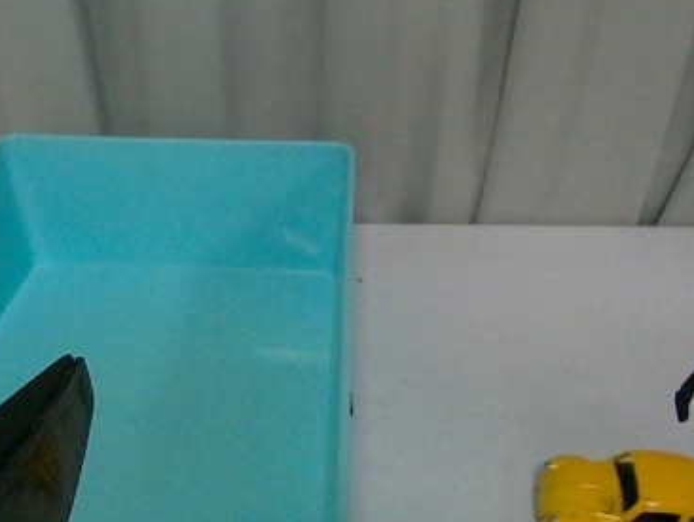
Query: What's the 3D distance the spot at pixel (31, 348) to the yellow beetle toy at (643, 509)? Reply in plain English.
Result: That's roughly 35.7 cm.
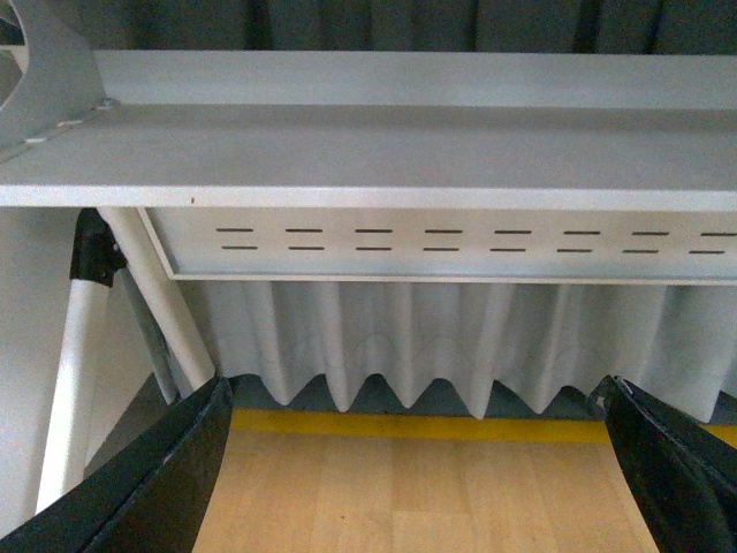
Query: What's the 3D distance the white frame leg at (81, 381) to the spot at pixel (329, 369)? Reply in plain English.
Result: That's roughly 36.4 cm.
